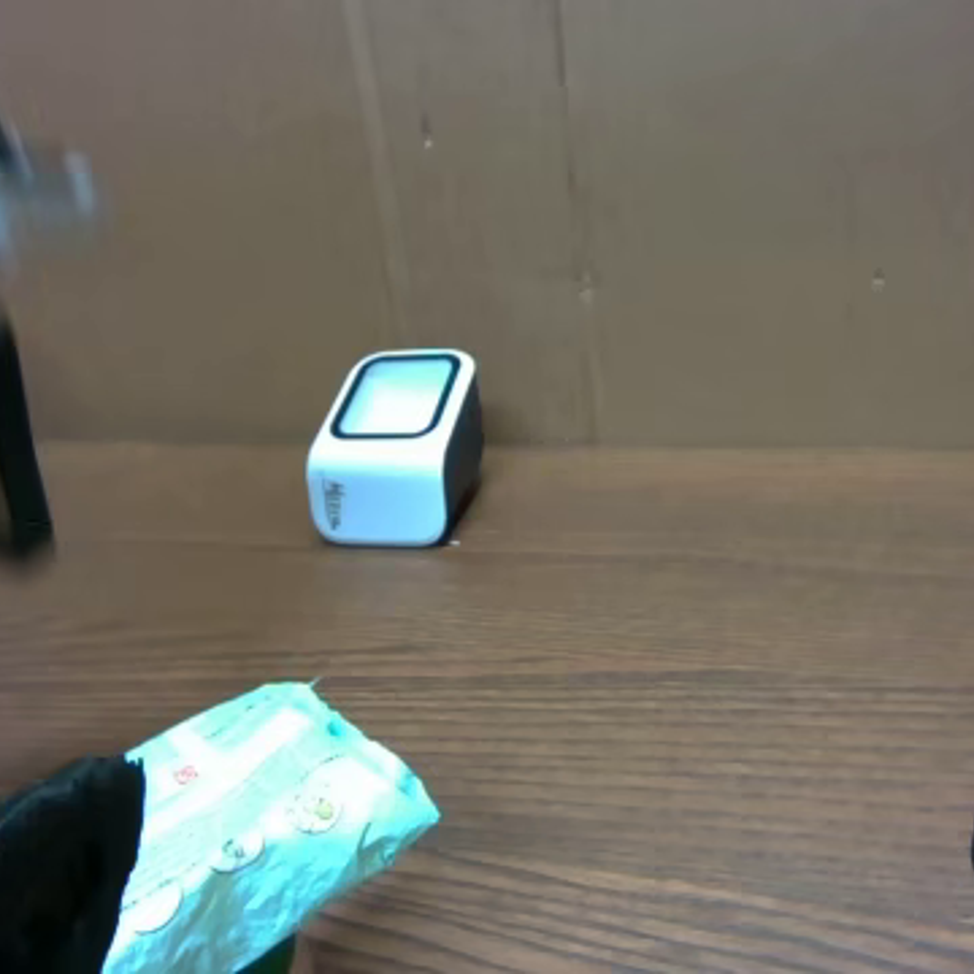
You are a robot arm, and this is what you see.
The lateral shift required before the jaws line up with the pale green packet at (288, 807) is 2.6 inches to the left.
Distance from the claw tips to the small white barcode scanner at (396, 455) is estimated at 17.2 inches.
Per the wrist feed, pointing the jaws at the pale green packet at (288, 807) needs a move down.
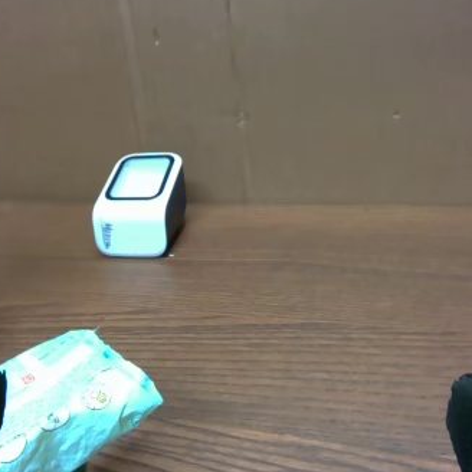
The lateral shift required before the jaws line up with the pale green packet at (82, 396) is 2.7 inches to the left.
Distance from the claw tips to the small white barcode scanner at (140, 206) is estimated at 17.4 inches.
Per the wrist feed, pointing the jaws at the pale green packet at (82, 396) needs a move down.
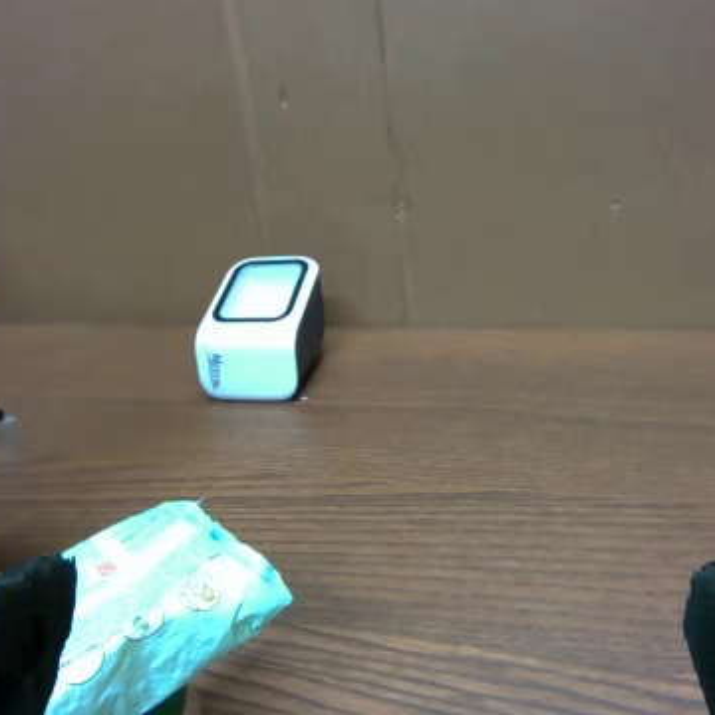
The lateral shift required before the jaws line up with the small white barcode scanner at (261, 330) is 3.9 inches to the left.
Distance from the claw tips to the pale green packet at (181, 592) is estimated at 5.8 inches.
